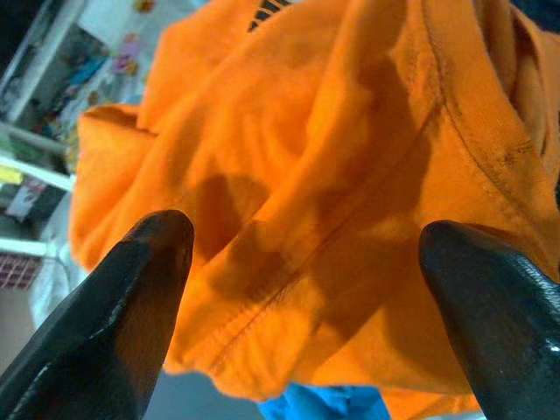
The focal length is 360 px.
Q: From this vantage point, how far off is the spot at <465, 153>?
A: 9.7 cm.
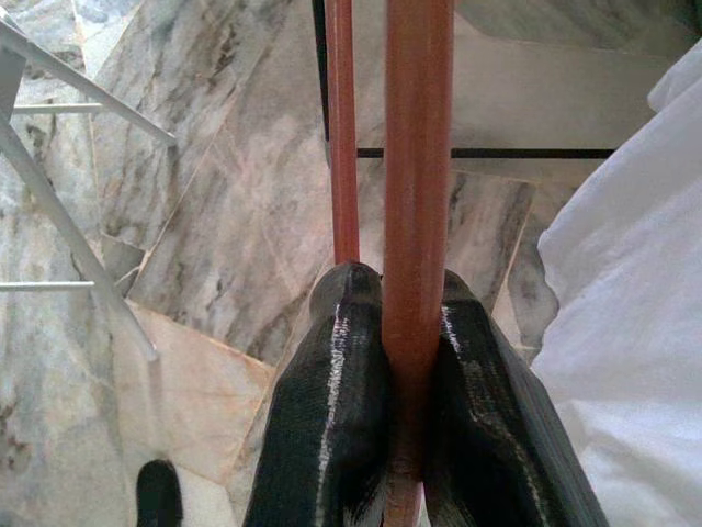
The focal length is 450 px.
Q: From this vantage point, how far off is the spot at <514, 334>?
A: 72.0 cm.
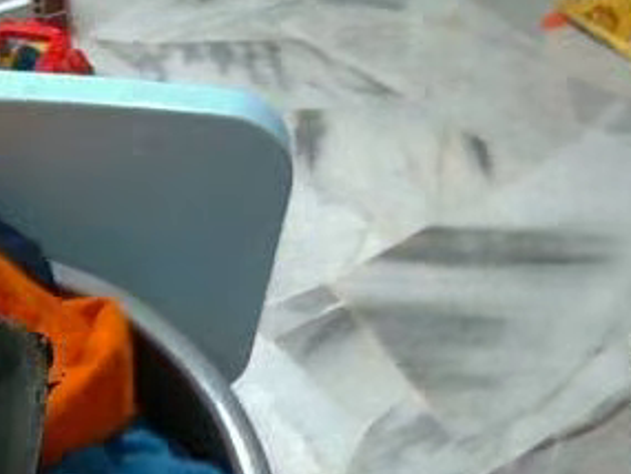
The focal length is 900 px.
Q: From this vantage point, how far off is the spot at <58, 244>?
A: 43.8 cm.
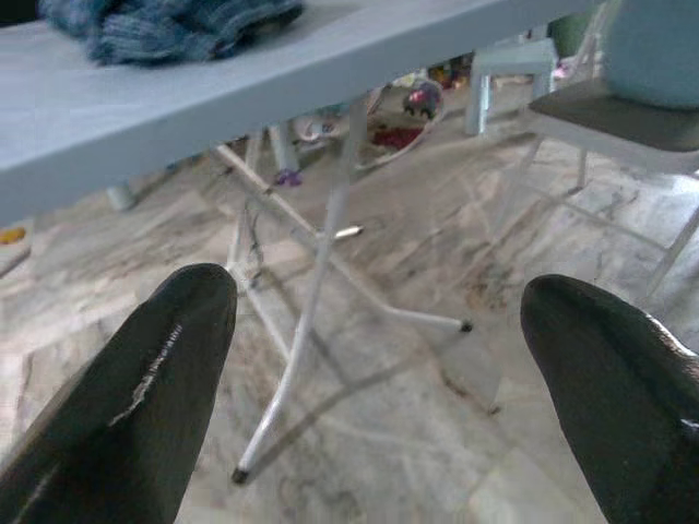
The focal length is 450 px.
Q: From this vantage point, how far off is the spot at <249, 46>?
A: 44.0 cm.
